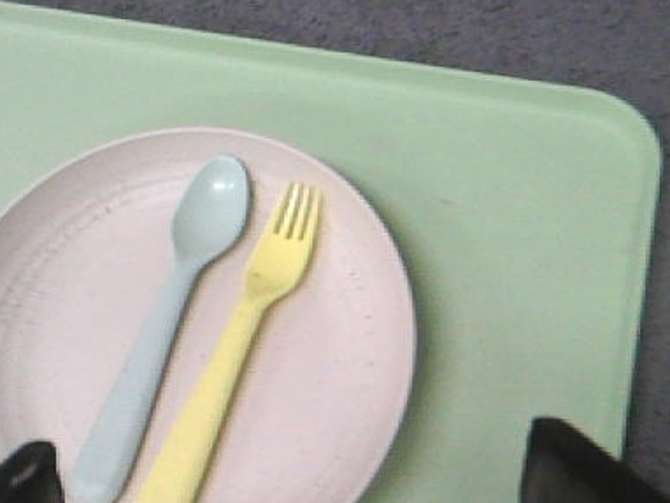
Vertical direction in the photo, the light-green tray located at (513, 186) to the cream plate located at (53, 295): down.
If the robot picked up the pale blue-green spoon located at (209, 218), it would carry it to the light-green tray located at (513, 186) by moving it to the right in the frame.
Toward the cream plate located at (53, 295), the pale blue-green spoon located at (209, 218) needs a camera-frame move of 7 cm to the left, 3 cm down and 0 cm forward.
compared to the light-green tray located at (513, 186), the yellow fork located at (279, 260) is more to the left in this shot.
